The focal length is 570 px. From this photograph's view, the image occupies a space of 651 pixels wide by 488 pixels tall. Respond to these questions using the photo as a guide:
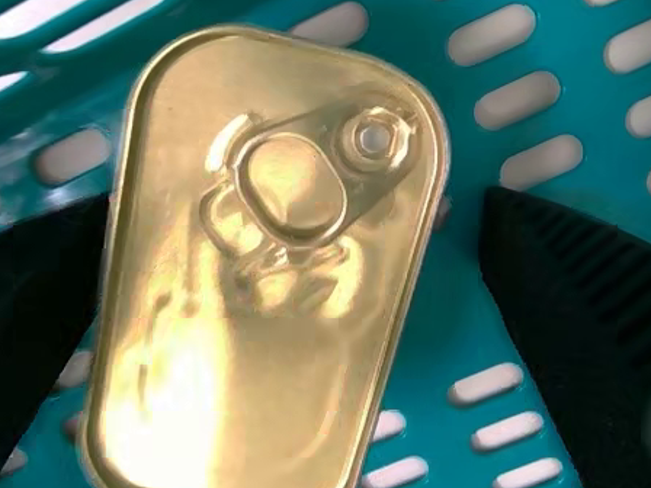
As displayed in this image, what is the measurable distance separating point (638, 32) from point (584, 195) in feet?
0.138

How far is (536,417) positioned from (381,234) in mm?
99

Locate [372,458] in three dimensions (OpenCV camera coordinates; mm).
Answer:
(14, 64, 176)

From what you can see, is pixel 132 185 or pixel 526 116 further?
pixel 526 116

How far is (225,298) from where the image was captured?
10.9 cm

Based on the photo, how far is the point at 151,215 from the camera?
0.108 metres

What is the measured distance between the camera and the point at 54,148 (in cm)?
14.7

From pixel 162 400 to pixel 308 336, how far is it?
33mm

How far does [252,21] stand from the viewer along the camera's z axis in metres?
0.135

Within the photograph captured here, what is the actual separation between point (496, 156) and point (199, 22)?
81 mm

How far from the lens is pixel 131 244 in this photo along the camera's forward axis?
0.360ft

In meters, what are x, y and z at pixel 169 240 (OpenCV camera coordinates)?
(-0.030, -0.001, 0.108)

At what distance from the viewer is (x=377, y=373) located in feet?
0.365

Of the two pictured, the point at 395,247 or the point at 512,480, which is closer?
the point at 395,247

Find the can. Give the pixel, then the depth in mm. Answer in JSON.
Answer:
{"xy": [228, 360], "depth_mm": 112}

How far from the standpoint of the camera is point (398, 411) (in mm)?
170

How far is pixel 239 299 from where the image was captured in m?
0.109

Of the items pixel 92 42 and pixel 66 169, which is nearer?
pixel 92 42
